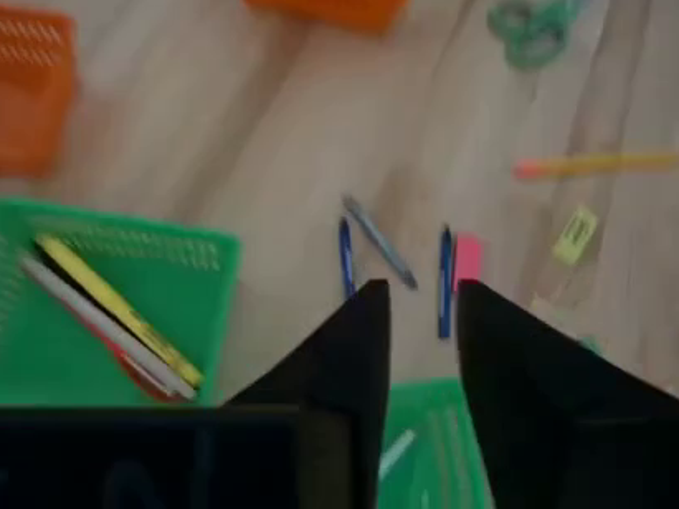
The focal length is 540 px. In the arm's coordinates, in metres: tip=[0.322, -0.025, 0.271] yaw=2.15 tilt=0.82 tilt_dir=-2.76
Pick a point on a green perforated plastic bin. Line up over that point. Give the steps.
Green perforated plastic bin: at (12, 352)
Going straight down, the gripper lands at: (310, 423)
Error right in the picture ~ -0.190 m
Error up in the picture ~ 0.037 m
Picture right, in the arm's axes = (cos(yaw), sin(yaw)) = (cos(2.15), sin(2.15)) = (-0.547, 0.837)
Picture up, in the arm's axes = (-sin(yaw), cos(yaw)) = (-0.837, -0.547)
Move = error right * picture right + error up * picture up = -0.190 * (-0.547, 0.837) + 0.037 * (-0.837, -0.547) = (0.073, -0.179) m
Target = tip + move = (0.322, -0.025) + (0.073, -0.179) = (0.395, -0.204) m
Length of the move = sqrt(0.073**2 + (-0.179)**2) = 0.193 m
Already lined up (within 0.02 m)? 0.193 >= 0.02, so no
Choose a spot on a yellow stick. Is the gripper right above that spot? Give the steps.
Yellow stick: at (603, 162)
Going straight down, the gripper lands at: (310, 423)
Error right in the picture ~ 0.246 m
Error up in the picture ~ 0.221 m
Picture right, in the arm's axes = (cos(yaw), sin(yaw)) = (cos(2.15), sin(2.15)) = (-0.547, 0.837)
Picture up, in the arm's axes = (-sin(yaw), cos(yaw)) = (-0.837, -0.547)
Move = error right * picture right + error up * picture up = 0.246 * (-0.547, 0.837) + 0.221 * (-0.837, -0.547) = (-0.320, 0.085) m
Target = tip + move = (0.322, -0.025) + (-0.320, 0.085) = (0.002, 0.060) m
Length of the move = sqrt((-0.320)**2 + 0.085**2) = 0.331 m
Lined up (within 0.02 m)? 0.331 >= 0.02, so no
